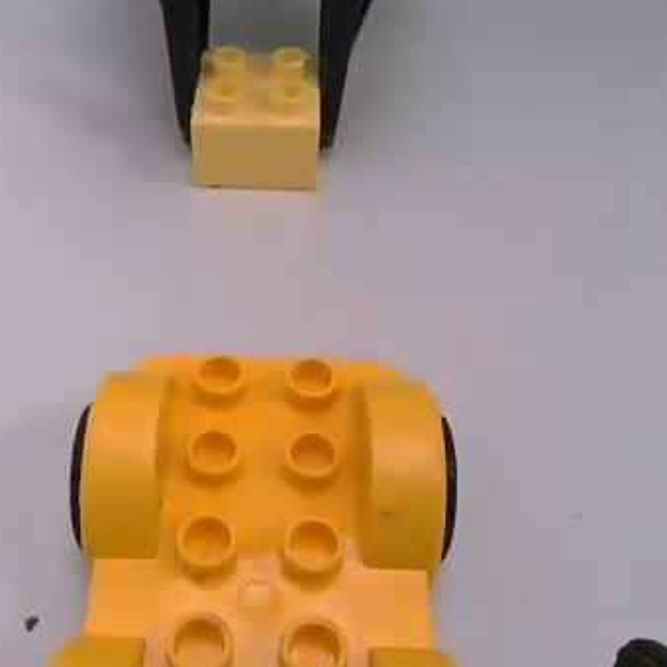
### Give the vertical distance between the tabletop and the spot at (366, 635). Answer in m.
It's 0.020 m up.

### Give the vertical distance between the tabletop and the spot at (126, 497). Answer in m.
It's 0.027 m up.

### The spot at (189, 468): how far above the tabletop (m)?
Its height is 0.023 m.

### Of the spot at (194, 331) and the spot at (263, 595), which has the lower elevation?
The spot at (194, 331) is lower.

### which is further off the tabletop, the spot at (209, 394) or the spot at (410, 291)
The spot at (209, 394) is higher.

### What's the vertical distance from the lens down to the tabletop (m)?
The camera is at 0.129 m.

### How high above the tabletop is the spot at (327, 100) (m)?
Its height is 0.016 m.

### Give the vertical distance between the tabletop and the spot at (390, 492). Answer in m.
Its height is 0.028 m.

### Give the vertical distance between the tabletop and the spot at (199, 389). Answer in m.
Its height is 0.024 m.

